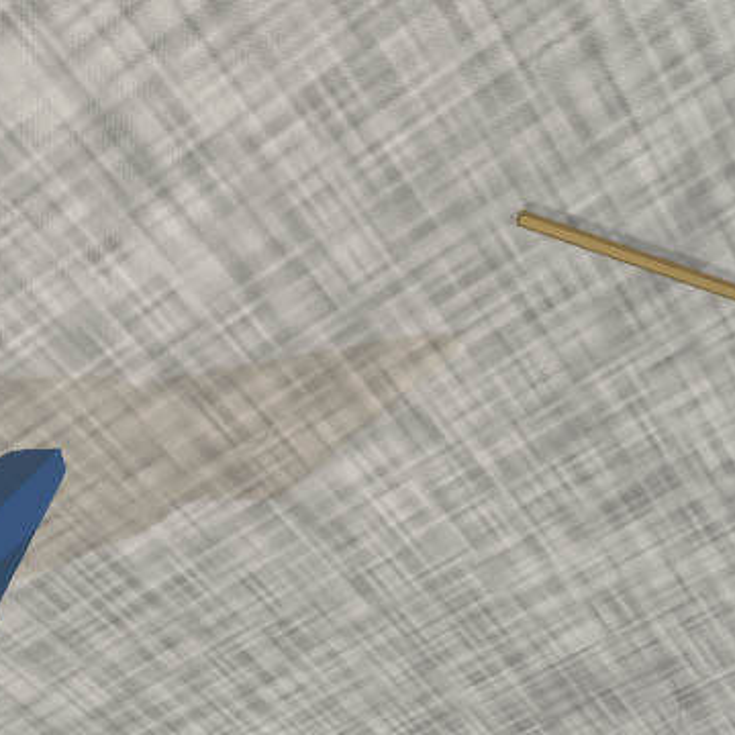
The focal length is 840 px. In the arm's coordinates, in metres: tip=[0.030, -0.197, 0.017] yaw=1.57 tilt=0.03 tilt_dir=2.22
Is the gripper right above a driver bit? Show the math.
Driver bit: at (680, 274)
Going straight down, the gripper lands at: (421, 268)
Error right in the image ≈ 0.056 m
Error up in the image ≈ -0.002 m
Image right, in the arm's axes = (cos(yaw), sin(yaw)) = (cos(1.57), sin(1.57)) = (0.001, 1.000)
Image up, in the arm's axes = (-sin(yaw), cos(yaw)) = (-1.000, 0.001)
Move = error right × image right + error up × image up = 0.056 × (0.001, 1.000) + (-0.002) × (-1.000, 0.001) = (0.002, 0.056) m
Goal = tip + move = (0.030, -0.197) + (0.002, 0.056) = (0.032, -0.141) m
Length of the move = √(0.002² + 0.056²) = 0.056 m
Lined up (within 0.02 m)? 0.056 ≥ 0.02, so no
